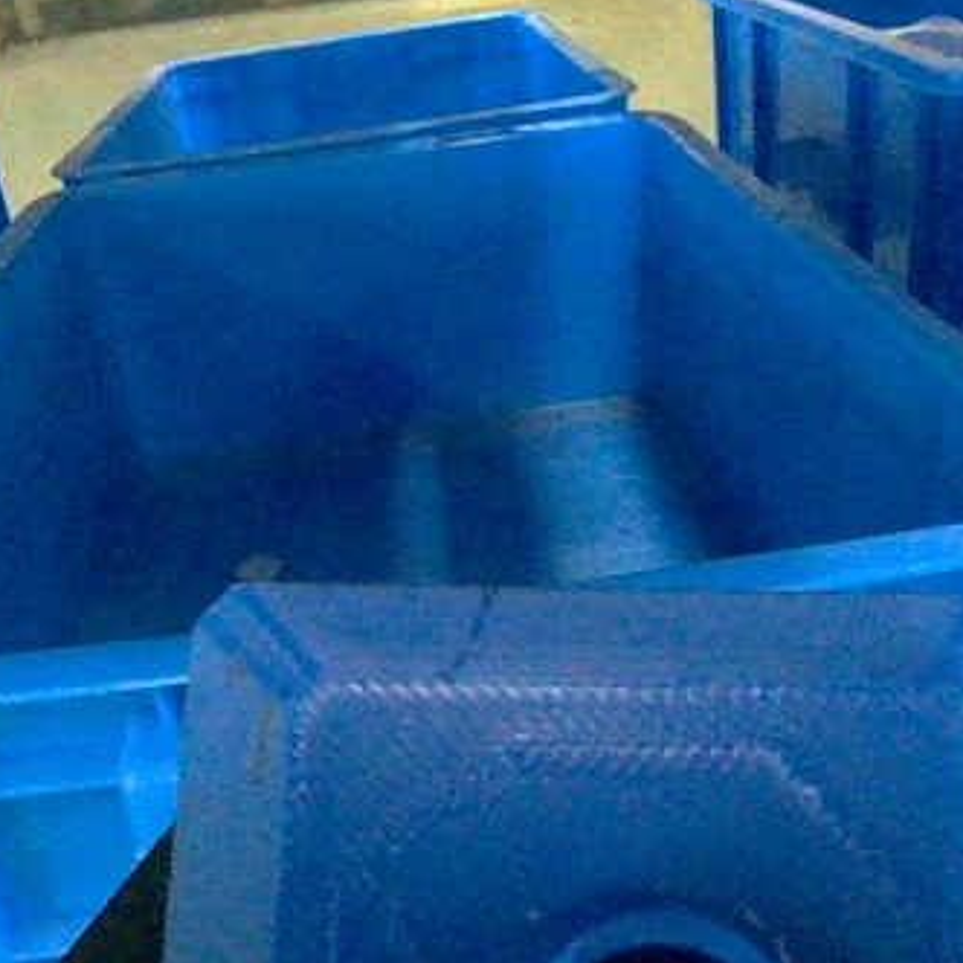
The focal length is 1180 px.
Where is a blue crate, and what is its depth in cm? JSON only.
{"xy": [485, 71], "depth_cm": 99.3}
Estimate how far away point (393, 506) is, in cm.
59.9
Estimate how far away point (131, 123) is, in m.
0.82
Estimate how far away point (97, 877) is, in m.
0.25
